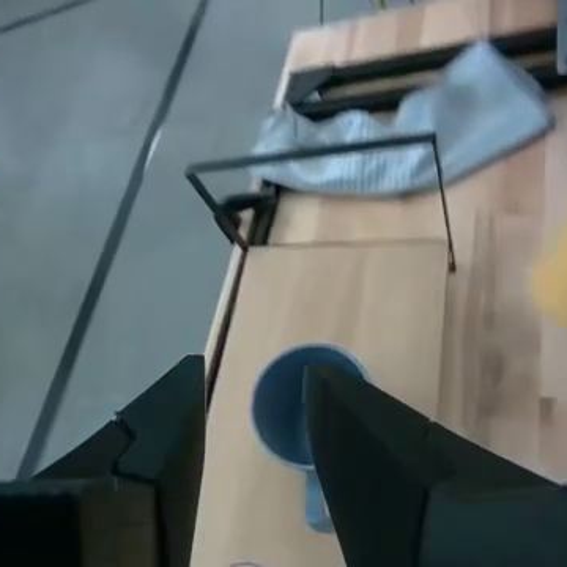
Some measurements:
the grey-blue mug vert. offset from the gripper axis, wrist cam: down: 148 mm
the grey-blue mug side relative to gripper (left/right): right
gripper advance to level with the grey-blue mug: 236 mm
